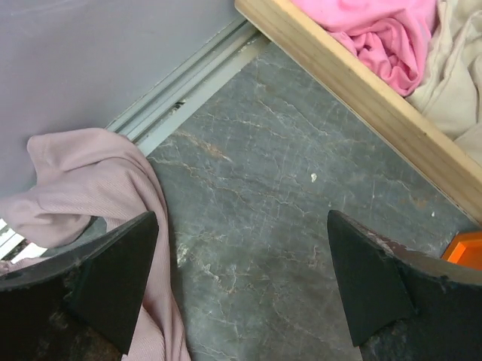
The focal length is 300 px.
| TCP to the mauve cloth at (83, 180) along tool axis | 0.08 metres |
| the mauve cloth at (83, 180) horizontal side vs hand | left |
